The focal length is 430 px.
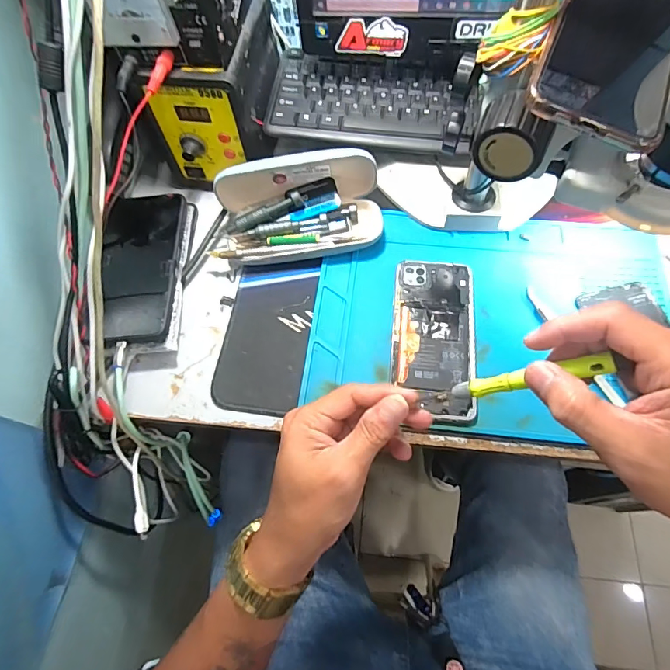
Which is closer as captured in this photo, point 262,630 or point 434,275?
point 262,630

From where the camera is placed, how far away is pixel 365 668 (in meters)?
0.43

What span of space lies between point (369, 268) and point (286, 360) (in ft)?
0.42

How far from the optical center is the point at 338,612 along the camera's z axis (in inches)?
18.85

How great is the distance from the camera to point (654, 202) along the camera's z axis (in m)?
0.31

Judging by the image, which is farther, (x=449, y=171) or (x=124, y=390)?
(x=449, y=171)

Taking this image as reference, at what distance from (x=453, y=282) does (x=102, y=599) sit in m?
0.53

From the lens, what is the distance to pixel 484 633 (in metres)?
0.44

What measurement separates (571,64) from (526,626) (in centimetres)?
58.4

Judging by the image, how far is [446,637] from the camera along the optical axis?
445mm

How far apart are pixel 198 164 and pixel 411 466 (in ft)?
2.74

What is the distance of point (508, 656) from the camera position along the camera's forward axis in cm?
42.5

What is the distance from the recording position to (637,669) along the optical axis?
2.883 ft

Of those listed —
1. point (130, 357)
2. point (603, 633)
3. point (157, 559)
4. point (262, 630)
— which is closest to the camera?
point (262, 630)

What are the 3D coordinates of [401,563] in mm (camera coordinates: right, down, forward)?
(149, 499, 966)

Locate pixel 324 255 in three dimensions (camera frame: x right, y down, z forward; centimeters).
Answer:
(-1.0, -8.2, 43.6)

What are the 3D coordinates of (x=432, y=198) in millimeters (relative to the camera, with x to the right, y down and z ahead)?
(105, -147, 451)

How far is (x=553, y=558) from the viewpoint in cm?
45.8

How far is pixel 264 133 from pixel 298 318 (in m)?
0.21

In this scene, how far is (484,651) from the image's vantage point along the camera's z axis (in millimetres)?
432

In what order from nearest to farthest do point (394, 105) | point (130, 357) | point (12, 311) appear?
point (12, 311), point (130, 357), point (394, 105)

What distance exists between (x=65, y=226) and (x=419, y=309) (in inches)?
11.57

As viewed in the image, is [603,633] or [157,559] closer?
[157,559]
